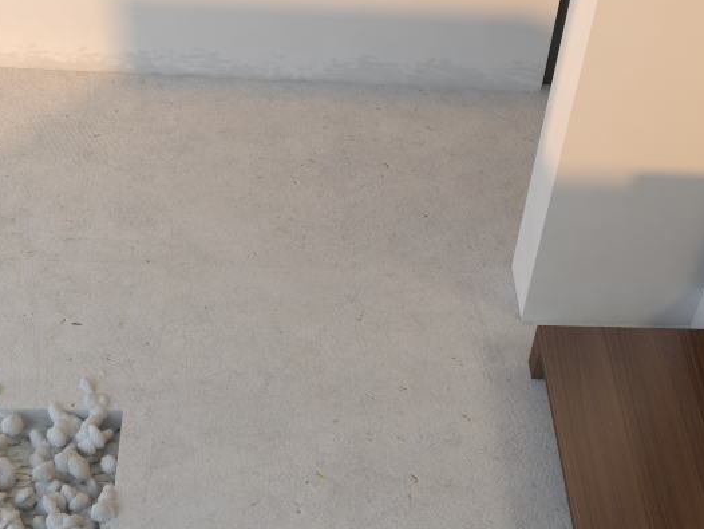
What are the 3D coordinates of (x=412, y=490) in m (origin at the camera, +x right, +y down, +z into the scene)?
(0.11, 0.40, 2.09)

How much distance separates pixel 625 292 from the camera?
239 cm

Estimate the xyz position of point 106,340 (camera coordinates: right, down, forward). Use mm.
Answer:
(-476, 149, 2316)

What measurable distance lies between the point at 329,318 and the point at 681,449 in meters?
0.75

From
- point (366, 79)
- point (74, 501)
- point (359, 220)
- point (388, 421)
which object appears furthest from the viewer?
point (366, 79)

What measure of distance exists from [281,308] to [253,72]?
806mm

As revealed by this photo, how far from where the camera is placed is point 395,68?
3003 millimetres

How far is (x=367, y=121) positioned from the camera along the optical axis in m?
2.91

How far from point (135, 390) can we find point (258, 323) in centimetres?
29

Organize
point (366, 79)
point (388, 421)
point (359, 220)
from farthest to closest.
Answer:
point (366, 79) > point (359, 220) > point (388, 421)

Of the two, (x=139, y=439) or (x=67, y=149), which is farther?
(x=67, y=149)

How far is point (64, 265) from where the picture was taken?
247 cm

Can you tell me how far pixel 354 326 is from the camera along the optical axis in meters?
2.39

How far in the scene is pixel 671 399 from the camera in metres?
2.16

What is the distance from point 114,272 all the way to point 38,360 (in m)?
0.28

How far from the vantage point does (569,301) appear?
2.40 meters

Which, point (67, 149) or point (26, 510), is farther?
point (67, 149)

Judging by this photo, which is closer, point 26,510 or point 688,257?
point 26,510

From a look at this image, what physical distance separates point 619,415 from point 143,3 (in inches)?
58.8

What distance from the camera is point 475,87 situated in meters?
3.04

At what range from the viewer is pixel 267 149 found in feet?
9.20

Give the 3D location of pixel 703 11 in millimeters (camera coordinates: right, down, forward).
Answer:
(569, -404, 1983)

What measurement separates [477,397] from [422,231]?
0.49m
